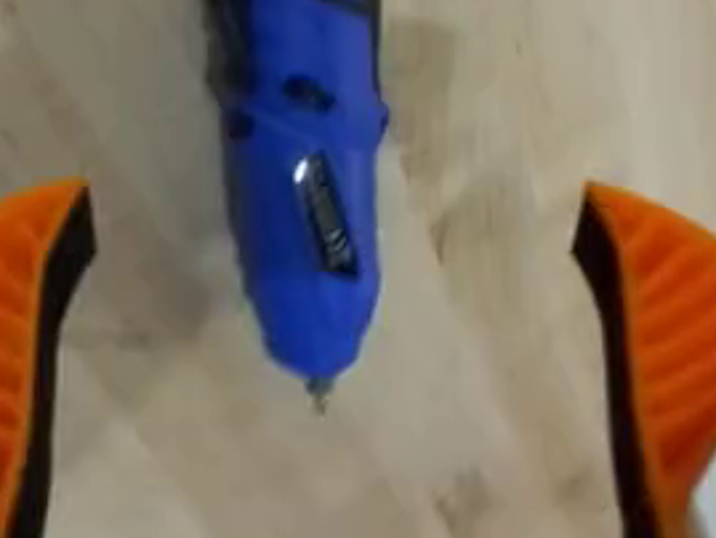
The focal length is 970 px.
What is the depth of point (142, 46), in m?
0.31
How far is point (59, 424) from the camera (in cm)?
36.5
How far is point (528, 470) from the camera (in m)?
0.48
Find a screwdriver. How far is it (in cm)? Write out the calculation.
Location: (302, 118)
Endpoints: (213, 88), (378, 77)
Size in pixels = √((378 − 213)² + (88 − 77)²) = 165 px
True size ≈ 5.1 cm
Distance from the camera = focal length × true size / size in pixels = 970 × 5.1 / 165 = 30.0 cm
